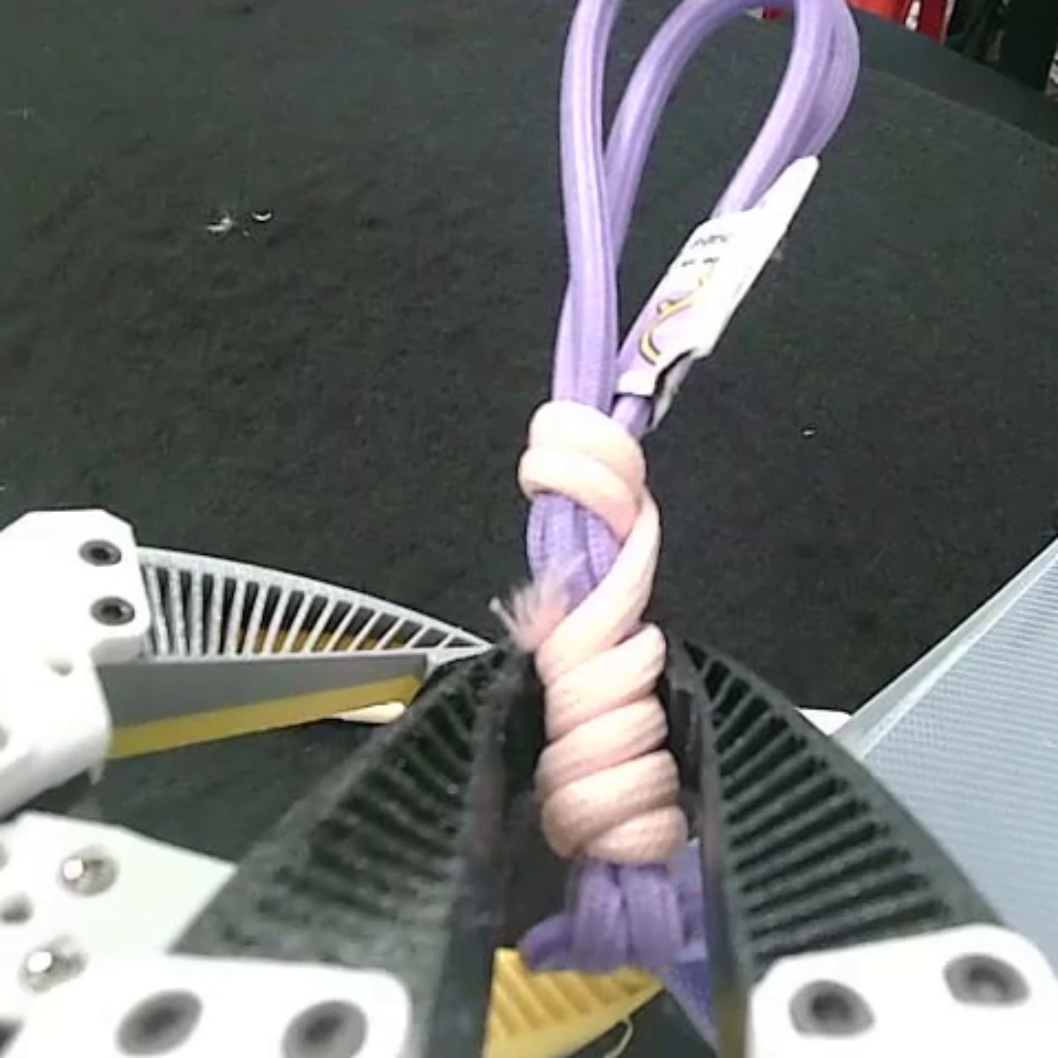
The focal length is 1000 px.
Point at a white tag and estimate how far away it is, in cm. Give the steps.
Location: (713, 274)
Opposite edges: (679, 256), (742, 296)
Apparent span = √((742 − 679)² + (296 − 256)²) = 75 px
True span ≈ 1.0 cm
Depth = focal length × true span / apparent span = 1000 × 1.0 / 75 = 13.3 cm
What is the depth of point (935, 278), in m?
0.36
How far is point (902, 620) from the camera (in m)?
0.28
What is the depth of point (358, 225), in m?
0.37
